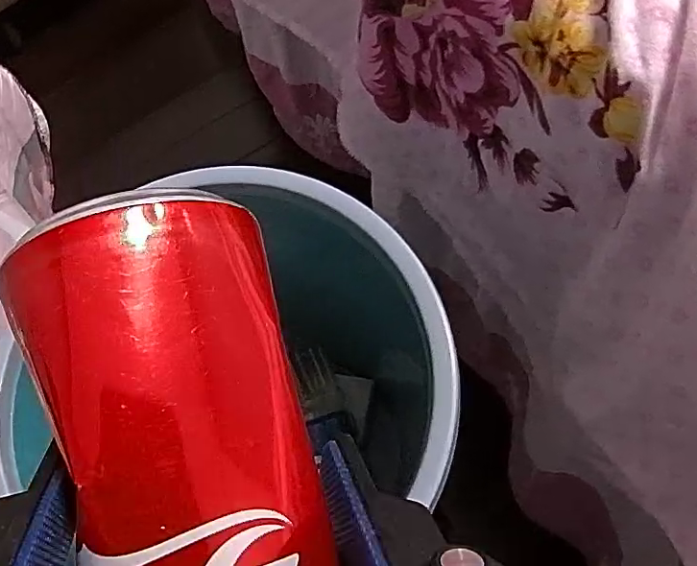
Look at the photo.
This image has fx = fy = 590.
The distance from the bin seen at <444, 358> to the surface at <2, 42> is 1.21 metres.
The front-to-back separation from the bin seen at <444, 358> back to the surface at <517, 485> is 0.20 metres.
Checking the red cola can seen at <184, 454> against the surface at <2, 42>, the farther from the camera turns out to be the surface at <2, 42>.
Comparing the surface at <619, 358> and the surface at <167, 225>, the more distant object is the surface at <619, 358>.
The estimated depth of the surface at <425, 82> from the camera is 0.29 metres.
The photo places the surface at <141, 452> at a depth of 0.09 metres.
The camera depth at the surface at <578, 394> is 0.25 metres.
